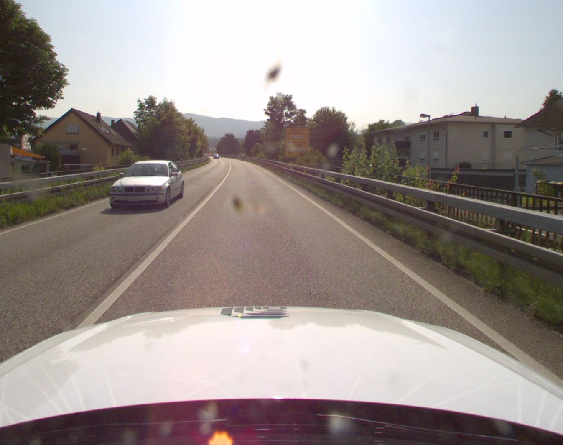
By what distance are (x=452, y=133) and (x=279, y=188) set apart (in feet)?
135

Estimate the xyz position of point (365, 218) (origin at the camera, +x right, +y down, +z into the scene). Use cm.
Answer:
(192, -13, 973)

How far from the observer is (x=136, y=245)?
6970mm

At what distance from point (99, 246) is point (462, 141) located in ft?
176

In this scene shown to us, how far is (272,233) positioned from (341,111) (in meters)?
64.9

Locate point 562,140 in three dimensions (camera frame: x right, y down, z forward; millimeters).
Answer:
(25259, -7508, 38102)

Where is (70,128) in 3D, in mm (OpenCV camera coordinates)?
(-27009, -11716, 48591)

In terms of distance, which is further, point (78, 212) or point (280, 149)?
point (280, 149)

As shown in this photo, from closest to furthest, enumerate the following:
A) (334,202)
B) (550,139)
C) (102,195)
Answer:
(334,202) < (102,195) < (550,139)

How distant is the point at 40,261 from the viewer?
592 centimetres

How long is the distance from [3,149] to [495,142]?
53.7m

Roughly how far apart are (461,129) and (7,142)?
4971 centimetres

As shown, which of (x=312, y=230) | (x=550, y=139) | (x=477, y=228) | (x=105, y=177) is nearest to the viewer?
(x=477, y=228)

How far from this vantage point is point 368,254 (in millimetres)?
6618

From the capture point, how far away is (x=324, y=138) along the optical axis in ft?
223

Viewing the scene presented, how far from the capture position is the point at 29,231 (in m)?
8.28

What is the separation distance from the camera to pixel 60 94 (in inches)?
906

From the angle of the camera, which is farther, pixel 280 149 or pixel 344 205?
pixel 280 149

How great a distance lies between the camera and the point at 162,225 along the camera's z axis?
29.3ft

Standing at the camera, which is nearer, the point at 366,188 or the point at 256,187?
the point at 366,188

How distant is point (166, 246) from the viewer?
22.7ft

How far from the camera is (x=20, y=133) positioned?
2255cm

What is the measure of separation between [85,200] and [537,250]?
1264 cm
